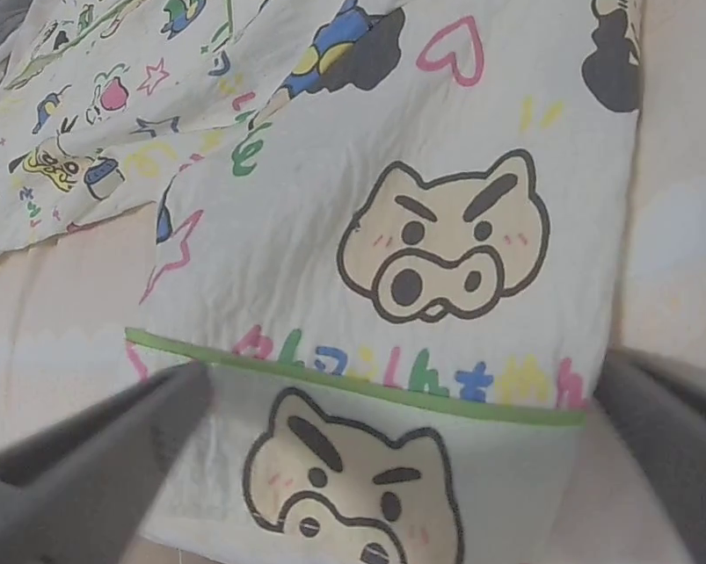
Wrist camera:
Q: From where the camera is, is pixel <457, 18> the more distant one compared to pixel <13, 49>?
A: No
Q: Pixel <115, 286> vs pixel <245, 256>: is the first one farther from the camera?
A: Yes
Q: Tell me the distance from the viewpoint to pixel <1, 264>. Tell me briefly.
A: Pixel <1, 264> has a depth from the camera of 10.4 in.
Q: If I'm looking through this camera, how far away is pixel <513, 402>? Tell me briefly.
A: Pixel <513, 402> is at a depth of 3.4 in.
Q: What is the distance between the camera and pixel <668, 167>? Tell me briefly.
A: Measured from the camera, pixel <668, 167> is 3.1 in away.
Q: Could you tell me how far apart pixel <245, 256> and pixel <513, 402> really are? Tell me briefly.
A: As the crow flies, pixel <245, 256> to pixel <513, 402> is 2.7 in.
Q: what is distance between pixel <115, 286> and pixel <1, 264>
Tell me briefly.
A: The segment joining pixel <115, 286> and pixel <1, 264> has a length of 6.3 in.
